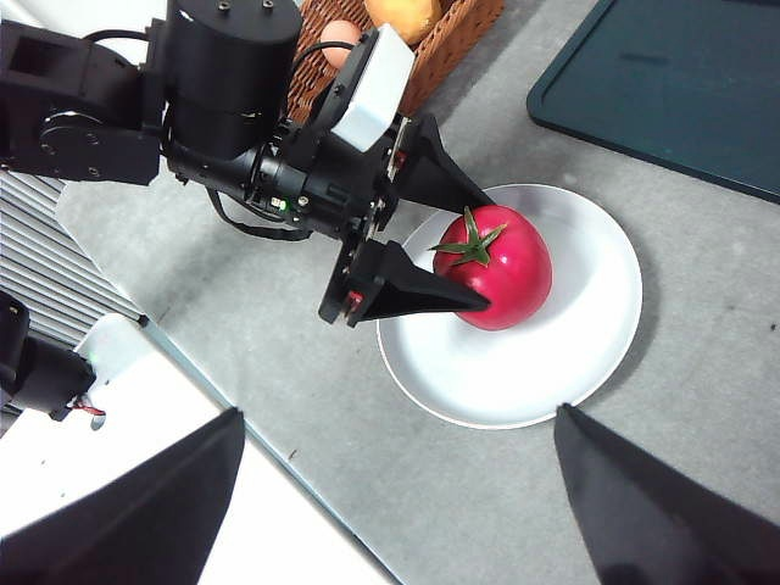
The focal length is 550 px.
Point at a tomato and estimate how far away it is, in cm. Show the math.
Position in the image: (500, 268)
Endpoints: (466, 213), (523, 320)
Size in the image = sqrt((523 - 466)^2 + (320 - 213)^2) = 121 px
Actual size ≈ 7.7 cm
Depth = focal length * actual size / size in the image = 550 * 7.7 / 121 = 35.0 cm
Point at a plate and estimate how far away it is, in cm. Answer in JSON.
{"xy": [584, 328], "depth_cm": 36.2}
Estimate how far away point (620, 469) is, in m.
0.09
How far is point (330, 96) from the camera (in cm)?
27.9
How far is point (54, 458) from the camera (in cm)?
52.7
